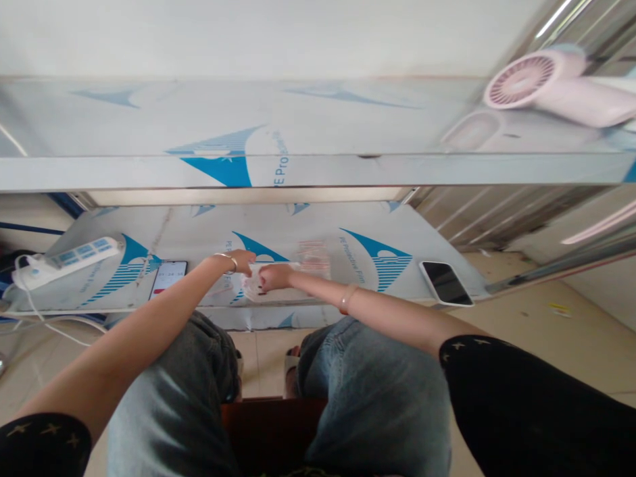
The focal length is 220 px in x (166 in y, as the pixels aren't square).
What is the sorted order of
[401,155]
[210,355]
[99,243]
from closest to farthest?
[401,155] < [210,355] < [99,243]

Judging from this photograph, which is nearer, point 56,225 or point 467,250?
point 56,225

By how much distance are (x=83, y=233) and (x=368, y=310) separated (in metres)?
0.832

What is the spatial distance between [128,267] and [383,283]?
0.675 metres

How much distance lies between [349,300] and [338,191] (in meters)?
0.628

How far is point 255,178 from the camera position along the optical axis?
0.164m

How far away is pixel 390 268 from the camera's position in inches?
26.32

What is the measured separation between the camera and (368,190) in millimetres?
909

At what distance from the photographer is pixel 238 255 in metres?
0.403

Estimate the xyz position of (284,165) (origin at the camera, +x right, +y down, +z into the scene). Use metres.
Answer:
(-0.025, -0.073, 0.161)

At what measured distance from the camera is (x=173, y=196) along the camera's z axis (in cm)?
65.6

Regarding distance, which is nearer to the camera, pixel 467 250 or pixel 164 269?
pixel 164 269

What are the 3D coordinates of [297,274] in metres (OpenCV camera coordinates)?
(-0.040, 0.088, 0.399)

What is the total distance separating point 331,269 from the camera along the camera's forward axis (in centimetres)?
61.2

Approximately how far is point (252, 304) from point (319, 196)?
56.6 centimetres

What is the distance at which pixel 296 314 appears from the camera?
0.916 meters

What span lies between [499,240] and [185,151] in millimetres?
1855

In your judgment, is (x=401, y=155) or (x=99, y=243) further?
(x=99, y=243)

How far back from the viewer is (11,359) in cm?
52.8

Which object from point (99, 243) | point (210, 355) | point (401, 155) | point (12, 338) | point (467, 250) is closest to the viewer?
point (401, 155)

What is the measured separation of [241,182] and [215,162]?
0.028 m

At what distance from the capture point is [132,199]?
608 mm

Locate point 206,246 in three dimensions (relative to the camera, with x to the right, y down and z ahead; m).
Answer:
(-0.329, 0.034, 0.579)
